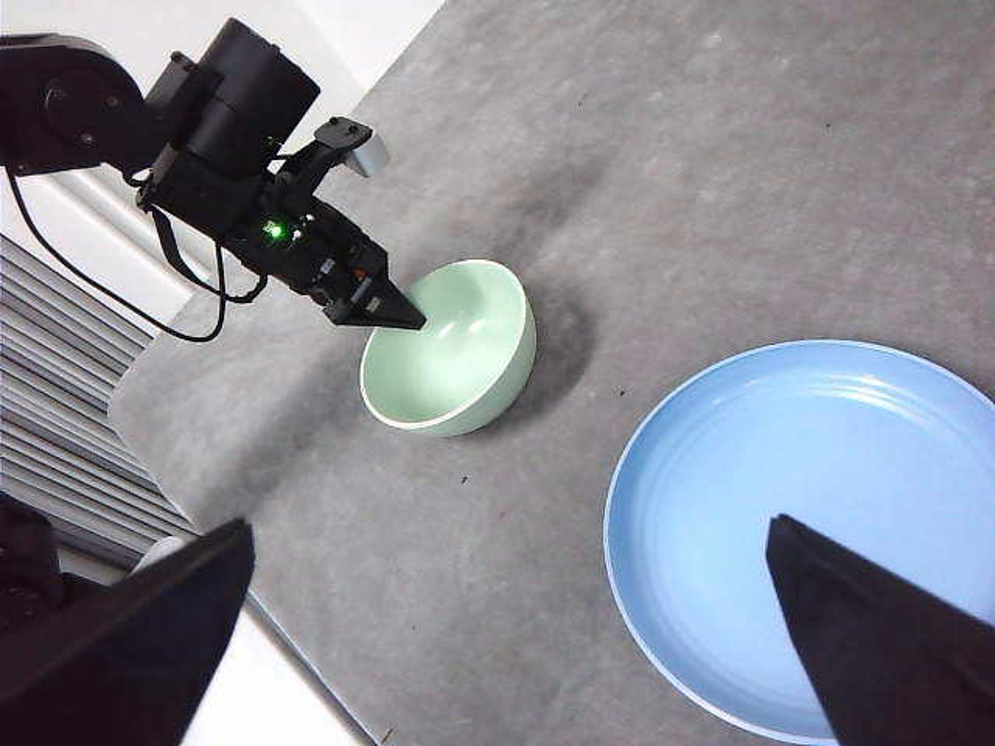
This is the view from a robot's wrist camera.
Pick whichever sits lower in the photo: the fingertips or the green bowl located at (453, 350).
the fingertips
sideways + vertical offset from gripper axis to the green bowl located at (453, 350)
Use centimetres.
left 4.3 centimetres; down 10.4 centimetres
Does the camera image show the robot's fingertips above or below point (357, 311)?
below
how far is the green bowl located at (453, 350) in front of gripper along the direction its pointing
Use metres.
0.394 metres
